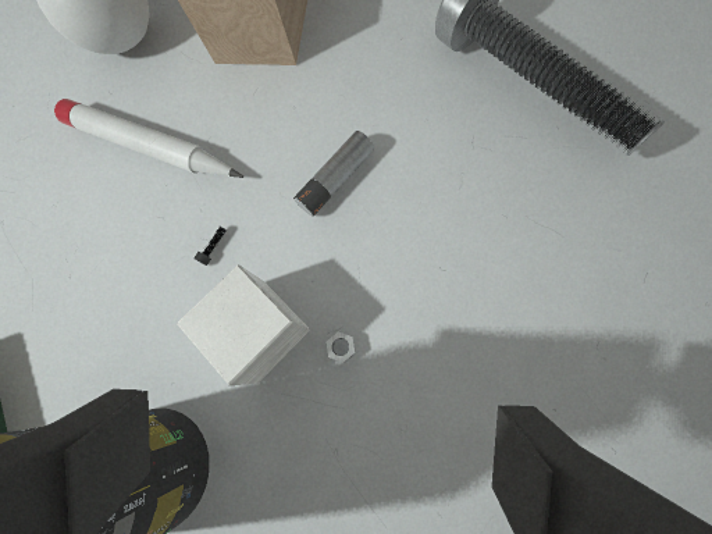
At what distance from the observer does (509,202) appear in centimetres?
20.1

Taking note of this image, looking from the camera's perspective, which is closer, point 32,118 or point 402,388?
point 402,388

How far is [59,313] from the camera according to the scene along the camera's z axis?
209 mm

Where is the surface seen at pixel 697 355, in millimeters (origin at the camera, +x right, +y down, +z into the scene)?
(154, 40, 174)

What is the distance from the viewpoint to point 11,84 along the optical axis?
0.835 feet

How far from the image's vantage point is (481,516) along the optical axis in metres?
0.166

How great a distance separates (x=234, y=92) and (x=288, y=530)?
236 mm

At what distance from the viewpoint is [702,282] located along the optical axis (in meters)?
0.181

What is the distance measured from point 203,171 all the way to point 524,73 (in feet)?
0.585

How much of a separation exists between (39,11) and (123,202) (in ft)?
0.560

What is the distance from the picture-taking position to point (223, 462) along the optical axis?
18.2 cm

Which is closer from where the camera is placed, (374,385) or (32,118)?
(374,385)

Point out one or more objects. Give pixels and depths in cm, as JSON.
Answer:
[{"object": "battery", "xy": [334, 173], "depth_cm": 20.0}, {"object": "nut", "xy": [333, 342], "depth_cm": 18.5}, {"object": "marker", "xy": [141, 138], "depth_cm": 21.5}, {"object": "block", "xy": [242, 327], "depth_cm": 16.0}, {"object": "bolt", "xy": [207, 251], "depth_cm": 20.4}]

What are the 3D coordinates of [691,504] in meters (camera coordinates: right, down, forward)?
(0.139, 0.098, 0.160)

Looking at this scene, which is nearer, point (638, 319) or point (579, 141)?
point (638, 319)

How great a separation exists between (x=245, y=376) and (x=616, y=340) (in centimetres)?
16.8

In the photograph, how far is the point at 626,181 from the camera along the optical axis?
0.197m

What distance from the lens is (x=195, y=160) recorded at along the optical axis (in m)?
0.211
